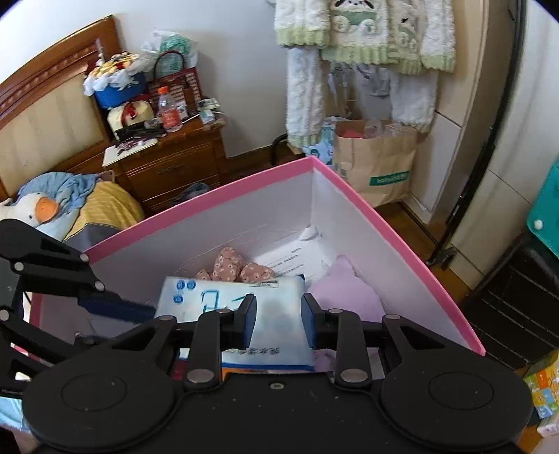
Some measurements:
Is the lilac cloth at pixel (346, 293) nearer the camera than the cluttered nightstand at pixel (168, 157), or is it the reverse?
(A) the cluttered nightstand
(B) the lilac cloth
B
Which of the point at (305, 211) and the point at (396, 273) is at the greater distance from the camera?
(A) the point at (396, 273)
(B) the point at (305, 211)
B
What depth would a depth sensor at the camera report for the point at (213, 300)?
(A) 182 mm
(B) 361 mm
A
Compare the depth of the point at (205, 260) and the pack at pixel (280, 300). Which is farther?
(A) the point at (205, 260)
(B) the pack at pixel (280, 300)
A
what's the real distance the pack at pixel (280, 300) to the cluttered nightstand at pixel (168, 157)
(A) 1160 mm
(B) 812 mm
B
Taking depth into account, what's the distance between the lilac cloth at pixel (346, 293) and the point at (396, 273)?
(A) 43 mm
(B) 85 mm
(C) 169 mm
A
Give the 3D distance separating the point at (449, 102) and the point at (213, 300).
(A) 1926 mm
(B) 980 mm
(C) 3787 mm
B
